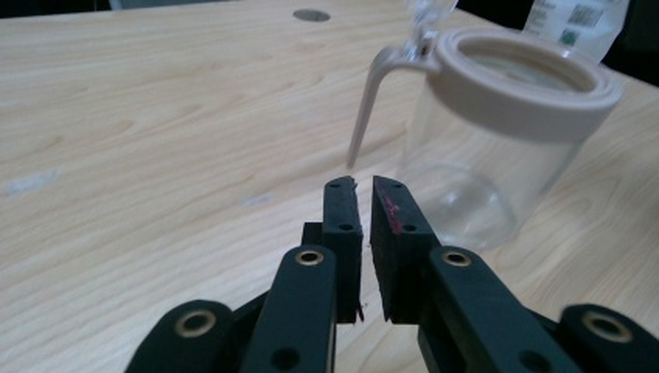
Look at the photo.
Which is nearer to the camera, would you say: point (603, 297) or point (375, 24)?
point (603, 297)
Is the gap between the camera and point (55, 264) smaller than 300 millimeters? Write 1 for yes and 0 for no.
1
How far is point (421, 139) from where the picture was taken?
172 millimeters
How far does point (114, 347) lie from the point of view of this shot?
134 millimeters
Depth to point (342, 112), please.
277 millimeters
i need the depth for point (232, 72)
309 millimeters
